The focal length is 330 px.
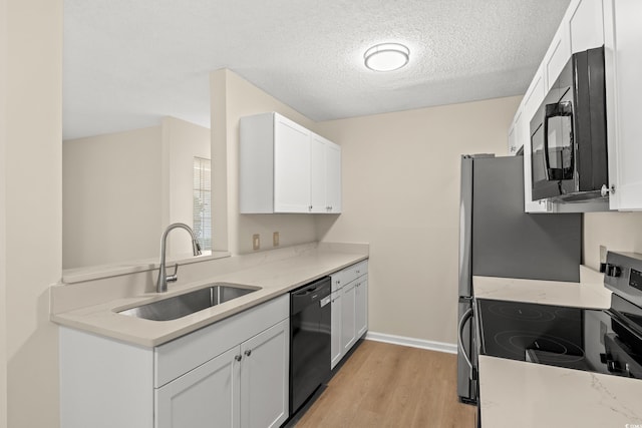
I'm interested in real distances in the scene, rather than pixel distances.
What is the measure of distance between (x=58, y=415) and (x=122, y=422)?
0.44 meters

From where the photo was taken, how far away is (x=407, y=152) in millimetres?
3418

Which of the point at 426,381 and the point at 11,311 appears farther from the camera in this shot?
the point at 426,381

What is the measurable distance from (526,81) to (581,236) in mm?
1366

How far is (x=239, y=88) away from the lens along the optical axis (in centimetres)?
262

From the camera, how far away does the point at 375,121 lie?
141 inches

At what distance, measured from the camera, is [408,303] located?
11.1 feet

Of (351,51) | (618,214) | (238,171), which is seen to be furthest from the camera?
(238,171)

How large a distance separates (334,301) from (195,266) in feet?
3.65

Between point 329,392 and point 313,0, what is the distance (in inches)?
100

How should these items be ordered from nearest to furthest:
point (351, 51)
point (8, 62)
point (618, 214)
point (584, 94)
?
point (584, 94) → point (8, 62) → point (618, 214) → point (351, 51)

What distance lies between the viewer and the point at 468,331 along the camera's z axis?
2287 mm

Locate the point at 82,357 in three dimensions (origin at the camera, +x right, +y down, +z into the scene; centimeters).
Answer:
(-98, 59, 135)

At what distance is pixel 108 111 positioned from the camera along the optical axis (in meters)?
3.60

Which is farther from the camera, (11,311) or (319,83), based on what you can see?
(319,83)

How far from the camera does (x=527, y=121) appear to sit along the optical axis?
2.15 m

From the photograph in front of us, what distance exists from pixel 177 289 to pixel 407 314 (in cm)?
235

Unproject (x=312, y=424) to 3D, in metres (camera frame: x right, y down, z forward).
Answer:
(-0.05, 1.33, 2.08)

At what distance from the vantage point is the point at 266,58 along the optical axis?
7.65 ft

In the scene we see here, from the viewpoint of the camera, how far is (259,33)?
2.01m

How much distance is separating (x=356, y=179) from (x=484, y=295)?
2.09 m

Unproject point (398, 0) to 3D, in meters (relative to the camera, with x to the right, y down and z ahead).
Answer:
(0.40, -1.11, 1.71)
